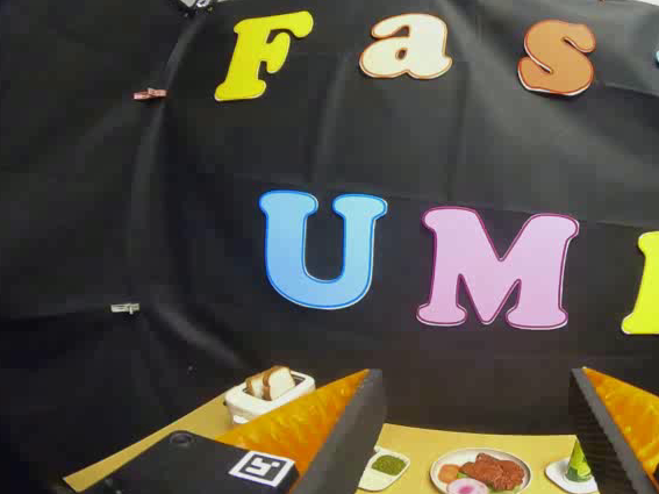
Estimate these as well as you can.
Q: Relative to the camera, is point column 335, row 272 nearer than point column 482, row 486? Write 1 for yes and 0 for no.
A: 0
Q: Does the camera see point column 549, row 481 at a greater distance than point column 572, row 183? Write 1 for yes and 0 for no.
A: 0
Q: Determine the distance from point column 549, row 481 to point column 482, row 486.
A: approximately 5.4 in
